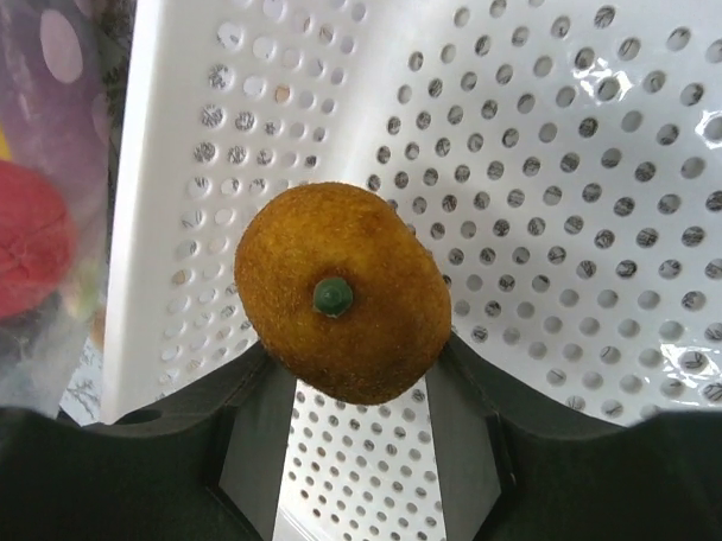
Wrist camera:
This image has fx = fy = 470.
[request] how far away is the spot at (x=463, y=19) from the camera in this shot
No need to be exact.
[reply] 0.16 m
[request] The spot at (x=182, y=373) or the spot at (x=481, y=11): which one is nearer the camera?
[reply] the spot at (x=481, y=11)
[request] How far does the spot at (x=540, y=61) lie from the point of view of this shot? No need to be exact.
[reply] 0.15 m
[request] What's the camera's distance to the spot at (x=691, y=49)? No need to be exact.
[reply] 0.13 m
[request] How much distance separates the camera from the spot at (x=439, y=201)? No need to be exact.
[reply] 0.18 m
